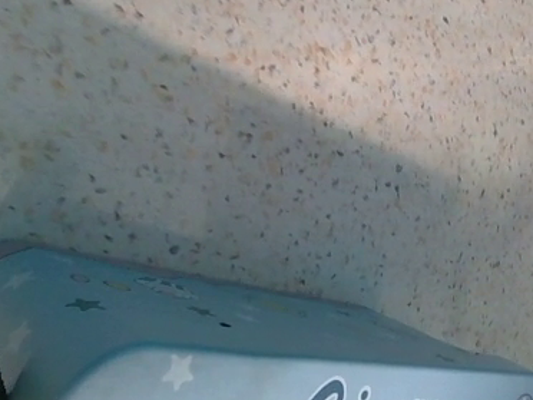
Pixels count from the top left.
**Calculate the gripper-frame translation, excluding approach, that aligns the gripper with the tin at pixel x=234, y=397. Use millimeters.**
The move is 7 mm left and 10 mm down.

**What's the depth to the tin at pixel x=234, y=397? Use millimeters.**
Maybe 100 mm.

